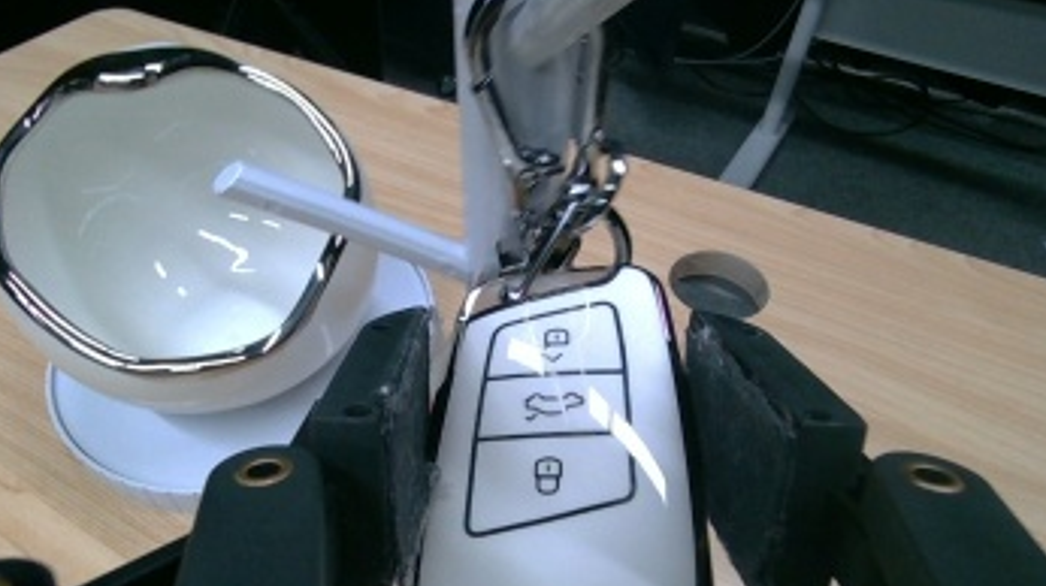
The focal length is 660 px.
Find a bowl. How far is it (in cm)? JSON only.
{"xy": [185, 300], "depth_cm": 27.9}
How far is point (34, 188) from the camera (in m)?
0.230
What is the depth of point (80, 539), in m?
0.245
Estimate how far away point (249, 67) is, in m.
0.240
